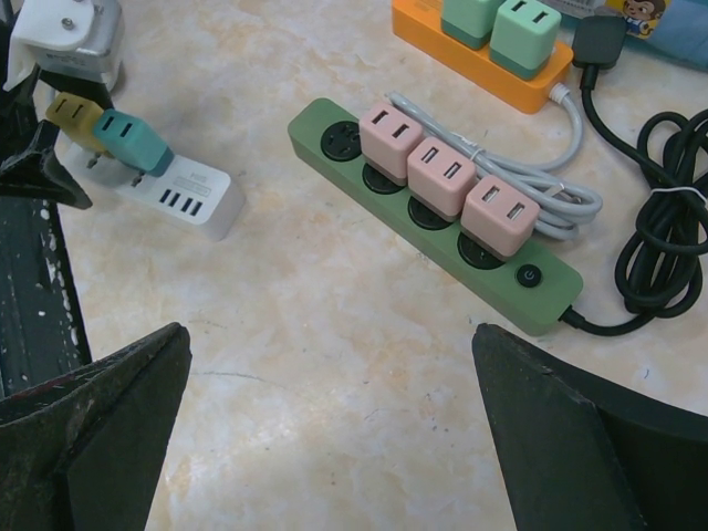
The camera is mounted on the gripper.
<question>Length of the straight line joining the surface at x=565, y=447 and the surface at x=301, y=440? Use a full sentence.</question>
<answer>The segment joining the surface at x=565, y=447 and the surface at x=301, y=440 has a length of 10.2in.</answer>
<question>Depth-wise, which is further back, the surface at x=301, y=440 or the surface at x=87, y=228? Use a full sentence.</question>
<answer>Of the surface at x=301, y=440 and the surface at x=87, y=228, the camera is farther from the surface at x=87, y=228.</answer>
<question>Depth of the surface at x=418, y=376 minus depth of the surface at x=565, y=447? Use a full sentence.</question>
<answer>The surface at x=418, y=376 is more remote from the camera than the surface at x=565, y=447 by 9.4in.</answer>
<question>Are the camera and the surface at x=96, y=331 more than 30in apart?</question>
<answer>No.</answer>
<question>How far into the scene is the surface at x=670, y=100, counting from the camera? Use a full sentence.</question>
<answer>The scene depth at the surface at x=670, y=100 is 14.9in.</answer>
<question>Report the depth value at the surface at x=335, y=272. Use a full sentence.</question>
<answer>The estimated depth of the surface at x=335, y=272 from the camera is 14.3in.</answer>
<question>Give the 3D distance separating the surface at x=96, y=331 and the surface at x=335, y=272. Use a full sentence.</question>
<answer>From the surface at x=96, y=331 to the surface at x=335, y=272 it is 7.7in.</answer>
